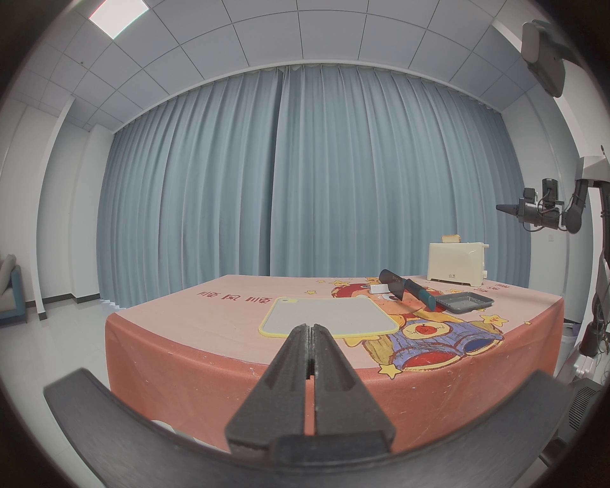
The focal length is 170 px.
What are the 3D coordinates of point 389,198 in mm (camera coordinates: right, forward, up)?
(679, 1206, 360)

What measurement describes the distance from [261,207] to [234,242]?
35.5cm

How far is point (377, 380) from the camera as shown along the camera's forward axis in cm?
14.8

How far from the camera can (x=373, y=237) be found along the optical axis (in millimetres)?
1199

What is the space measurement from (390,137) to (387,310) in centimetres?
149.2

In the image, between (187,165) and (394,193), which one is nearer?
(394,193)

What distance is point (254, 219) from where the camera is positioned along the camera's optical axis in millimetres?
1256

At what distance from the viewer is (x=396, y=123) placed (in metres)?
1.193

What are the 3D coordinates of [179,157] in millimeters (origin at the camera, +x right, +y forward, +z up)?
(-1286, 1347, 896)

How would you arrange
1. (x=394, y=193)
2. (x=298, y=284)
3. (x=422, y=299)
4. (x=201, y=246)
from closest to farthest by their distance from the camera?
(x=422, y=299), (x=298, y=284), (x=394, y=193), (x=201, y=246)

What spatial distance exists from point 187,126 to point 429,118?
2555 mm

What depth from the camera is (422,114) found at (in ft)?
3.786

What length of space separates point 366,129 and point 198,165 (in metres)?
1.579

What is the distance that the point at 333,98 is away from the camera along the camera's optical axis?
4.141 feet

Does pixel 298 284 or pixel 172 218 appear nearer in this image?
pixel 298 284

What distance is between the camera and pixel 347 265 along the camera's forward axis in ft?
3.985

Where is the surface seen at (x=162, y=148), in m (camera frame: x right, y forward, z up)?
(-1.643, 1.379, 1.100)

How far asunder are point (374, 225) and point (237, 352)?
48.01 inches

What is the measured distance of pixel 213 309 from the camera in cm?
35.0

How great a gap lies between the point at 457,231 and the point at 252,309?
1692 mm

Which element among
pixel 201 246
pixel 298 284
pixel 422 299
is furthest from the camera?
pixel 201 246

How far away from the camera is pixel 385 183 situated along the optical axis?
1.209 meters

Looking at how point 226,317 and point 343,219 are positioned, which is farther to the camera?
point 343,219
